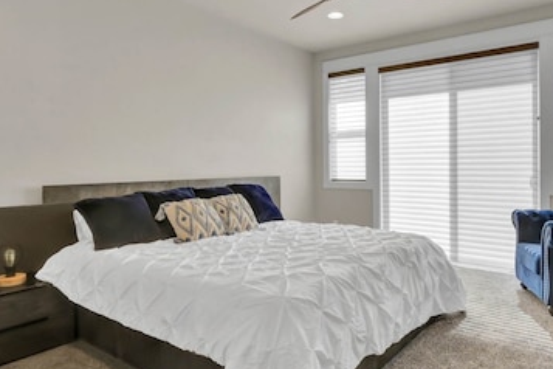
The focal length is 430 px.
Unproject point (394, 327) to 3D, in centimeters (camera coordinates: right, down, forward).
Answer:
(66, 78, 237)

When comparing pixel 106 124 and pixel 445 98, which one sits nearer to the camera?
pixel 106 124

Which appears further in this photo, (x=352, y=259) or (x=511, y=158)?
(x=511, y=158)

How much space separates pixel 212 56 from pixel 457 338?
3360 millimetres

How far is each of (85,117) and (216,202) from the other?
1.21 metres

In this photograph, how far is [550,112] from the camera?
150 inches

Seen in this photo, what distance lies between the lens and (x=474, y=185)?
174 inches

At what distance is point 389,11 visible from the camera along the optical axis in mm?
4054

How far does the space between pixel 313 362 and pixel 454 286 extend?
177 cm

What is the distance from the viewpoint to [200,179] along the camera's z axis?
4325mm

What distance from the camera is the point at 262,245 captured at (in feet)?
9.49

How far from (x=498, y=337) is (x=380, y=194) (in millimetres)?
2554

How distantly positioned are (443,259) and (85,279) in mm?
2365

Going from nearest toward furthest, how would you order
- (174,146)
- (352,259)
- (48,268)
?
1. (352,259)
2. (48,268)
3. (174,146)

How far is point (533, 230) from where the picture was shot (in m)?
3.54

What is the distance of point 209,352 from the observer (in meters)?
1.93

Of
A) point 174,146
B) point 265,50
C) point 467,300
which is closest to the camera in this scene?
point 467,300

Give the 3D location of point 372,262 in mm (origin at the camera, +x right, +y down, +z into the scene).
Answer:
(555, 436, 2432)

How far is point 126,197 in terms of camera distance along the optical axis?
325cm

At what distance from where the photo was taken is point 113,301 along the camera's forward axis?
8.17ft

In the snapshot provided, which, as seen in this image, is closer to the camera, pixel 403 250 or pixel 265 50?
pixel 403 250

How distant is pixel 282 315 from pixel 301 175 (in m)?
3.86

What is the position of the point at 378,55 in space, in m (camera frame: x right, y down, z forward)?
(1.26, -1.58, 5.01)
